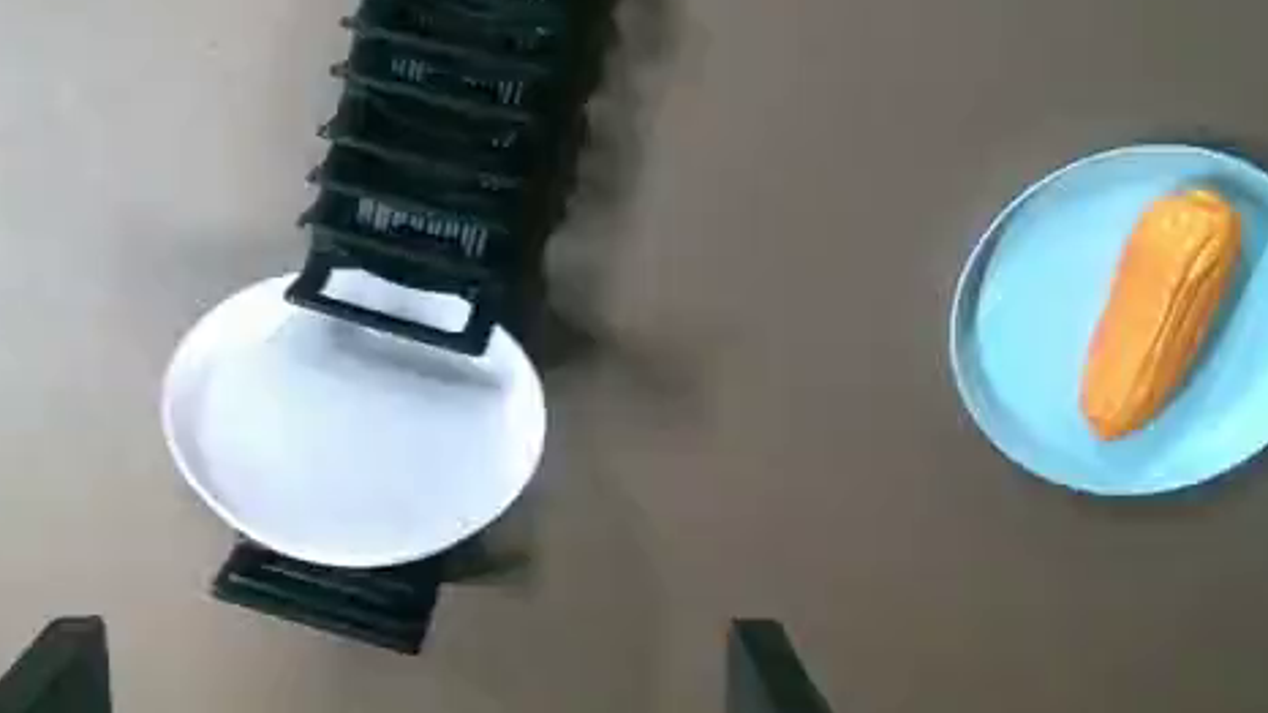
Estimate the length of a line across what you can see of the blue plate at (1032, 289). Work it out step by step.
Real span ≈ 18.5 cm
Edges: (1144, 148), (1144, 493)
Span in pixels = 493 − 148 = 345 px
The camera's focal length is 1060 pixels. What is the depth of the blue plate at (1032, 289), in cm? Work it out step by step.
Depth = focal length × real span / span in pixels = 1060 × 18.5 / 345 = 56.8 cm
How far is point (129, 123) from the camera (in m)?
0.598
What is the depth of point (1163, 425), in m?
0.556
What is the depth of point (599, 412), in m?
0.598
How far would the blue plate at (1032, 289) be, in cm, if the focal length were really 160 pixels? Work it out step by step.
Depth = focal length × real span / span in pixels = 160 × 18.5 / 345 = 8.6 cm
